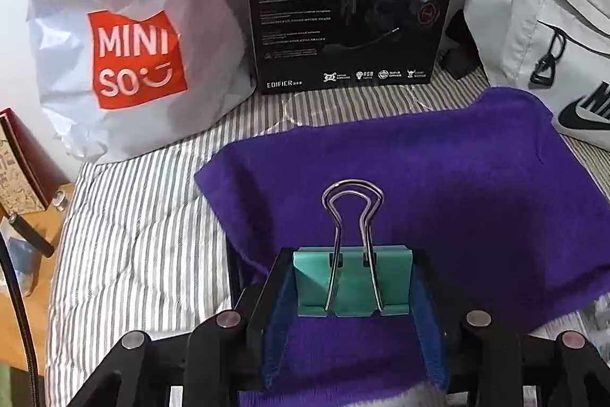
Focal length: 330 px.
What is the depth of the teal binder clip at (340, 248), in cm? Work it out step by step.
Physical size: about 3.5 cm
Edge pixels: (303, 248), (406, 248)
Size in pixels = 406 - 303 = 103 px
Distance = focal length * physical size / size in pixels = 330 * 3.5 / 103 = 11.2 cm
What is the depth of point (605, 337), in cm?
19.5
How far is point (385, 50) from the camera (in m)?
0.345
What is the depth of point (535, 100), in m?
0.314
